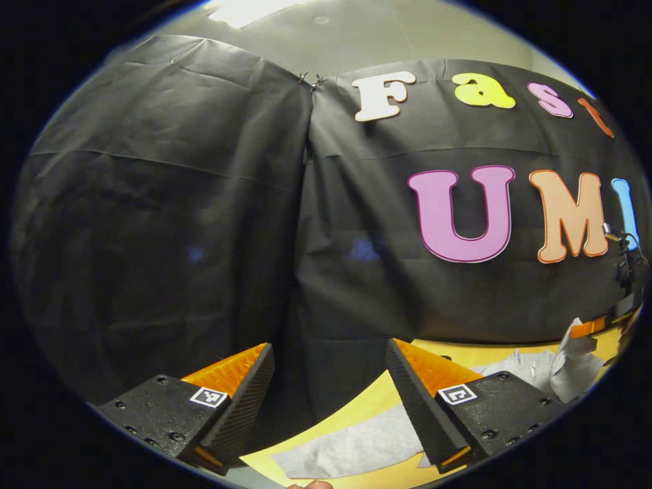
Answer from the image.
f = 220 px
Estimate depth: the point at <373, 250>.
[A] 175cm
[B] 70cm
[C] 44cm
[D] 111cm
[B]
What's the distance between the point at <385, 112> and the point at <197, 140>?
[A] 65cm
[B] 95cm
[A]
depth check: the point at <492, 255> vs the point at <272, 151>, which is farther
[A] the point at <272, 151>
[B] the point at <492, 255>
[A]
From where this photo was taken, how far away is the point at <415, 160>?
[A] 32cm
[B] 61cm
[B]
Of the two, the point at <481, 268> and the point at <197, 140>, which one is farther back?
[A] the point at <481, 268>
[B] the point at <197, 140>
[A]
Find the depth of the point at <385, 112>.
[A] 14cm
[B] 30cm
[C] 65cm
[C]
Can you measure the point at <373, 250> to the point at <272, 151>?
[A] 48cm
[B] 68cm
[A]
